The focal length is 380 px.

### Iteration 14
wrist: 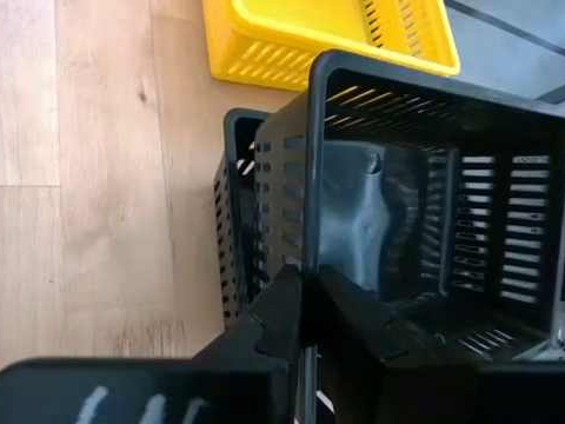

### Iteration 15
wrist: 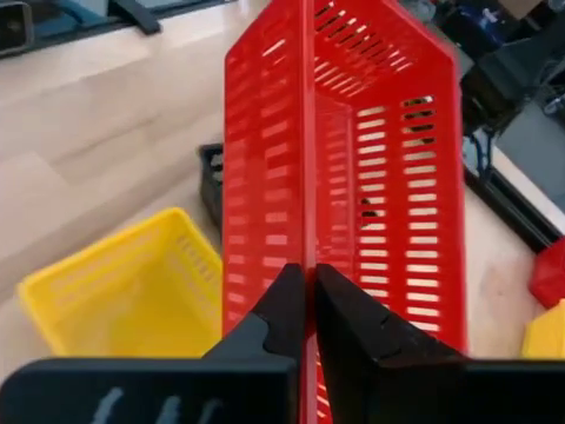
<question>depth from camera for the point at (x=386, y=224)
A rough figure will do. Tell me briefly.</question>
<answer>About 8 inches from the camera.</answer>
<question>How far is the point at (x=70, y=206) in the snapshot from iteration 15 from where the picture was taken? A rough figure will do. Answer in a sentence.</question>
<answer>It's roughly 11 inches from the lens.</answer>
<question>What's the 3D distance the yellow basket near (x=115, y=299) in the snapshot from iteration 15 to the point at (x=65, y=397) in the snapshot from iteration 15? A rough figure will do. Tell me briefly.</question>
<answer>About 10 inches, straight-line.</answer>
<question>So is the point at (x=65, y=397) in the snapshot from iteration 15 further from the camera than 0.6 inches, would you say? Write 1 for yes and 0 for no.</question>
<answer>1</answer>
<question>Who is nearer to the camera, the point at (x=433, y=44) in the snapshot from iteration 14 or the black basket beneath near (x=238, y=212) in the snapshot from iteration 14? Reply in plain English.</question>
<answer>Looks like the black basket beneath near (x=238, y=212) in the snapshot from iteration 14.</answer>
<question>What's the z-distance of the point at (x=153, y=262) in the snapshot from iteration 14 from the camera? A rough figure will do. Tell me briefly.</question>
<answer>7 inches or so.</answer>
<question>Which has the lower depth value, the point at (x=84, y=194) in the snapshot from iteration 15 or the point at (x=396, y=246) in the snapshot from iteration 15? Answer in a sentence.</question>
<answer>It looks like the point at (x=396, y=246) in the snapshot from iteration 15 is nearer.</answer>
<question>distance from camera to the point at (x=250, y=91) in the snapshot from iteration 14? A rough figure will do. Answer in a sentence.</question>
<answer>It's 9 inches away.</answer>
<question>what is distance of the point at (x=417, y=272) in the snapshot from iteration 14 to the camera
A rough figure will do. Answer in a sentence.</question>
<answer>That's 8 inches.</answer>
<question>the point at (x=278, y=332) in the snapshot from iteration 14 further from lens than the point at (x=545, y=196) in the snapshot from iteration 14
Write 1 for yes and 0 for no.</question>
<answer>0</answer>
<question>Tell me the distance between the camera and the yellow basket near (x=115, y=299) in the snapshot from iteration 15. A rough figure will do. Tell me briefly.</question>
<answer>11 inches.</answer>
